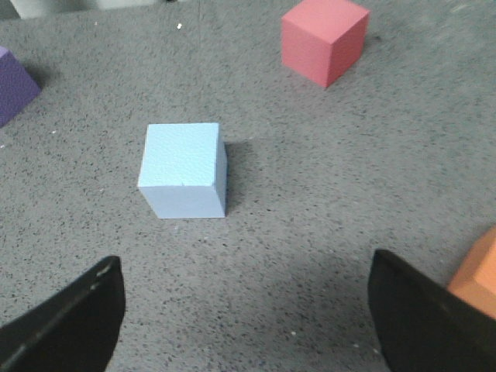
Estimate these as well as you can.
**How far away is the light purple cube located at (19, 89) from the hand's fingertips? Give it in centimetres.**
39.9 centimetres

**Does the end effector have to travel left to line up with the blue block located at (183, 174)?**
yes

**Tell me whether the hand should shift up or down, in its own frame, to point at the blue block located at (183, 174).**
down

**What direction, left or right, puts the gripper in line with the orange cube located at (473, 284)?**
right

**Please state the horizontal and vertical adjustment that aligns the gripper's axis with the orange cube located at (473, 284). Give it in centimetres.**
13.8 centimetres right, then 7.6 centimetres down

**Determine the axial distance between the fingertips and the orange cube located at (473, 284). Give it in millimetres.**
104 millimetres

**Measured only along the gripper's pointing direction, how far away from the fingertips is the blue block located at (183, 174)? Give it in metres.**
0.175 metres

